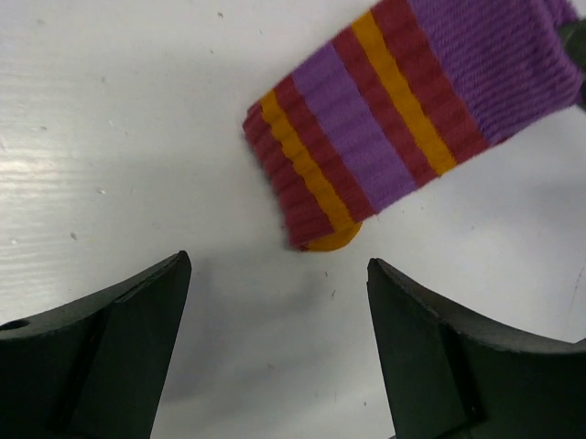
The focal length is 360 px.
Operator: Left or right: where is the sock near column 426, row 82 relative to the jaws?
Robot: Right.
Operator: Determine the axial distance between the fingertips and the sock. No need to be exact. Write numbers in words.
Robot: Six centimetres.
